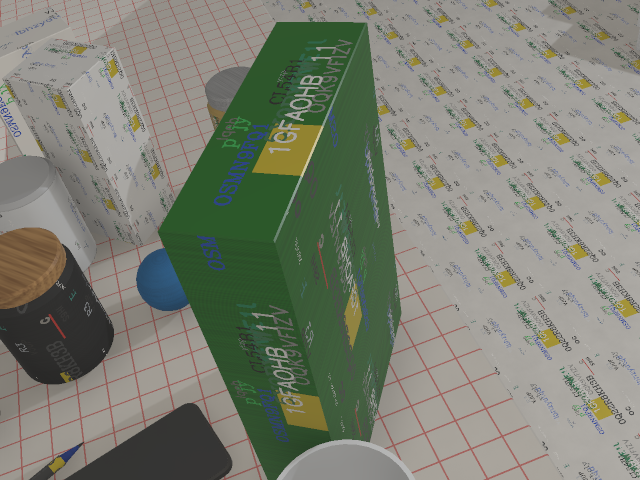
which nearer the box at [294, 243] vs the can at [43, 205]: The box.
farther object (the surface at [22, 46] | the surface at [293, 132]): The surface at [22, 46].
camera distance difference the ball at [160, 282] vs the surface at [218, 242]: 30 cm.
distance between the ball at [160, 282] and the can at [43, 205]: 13 cm.
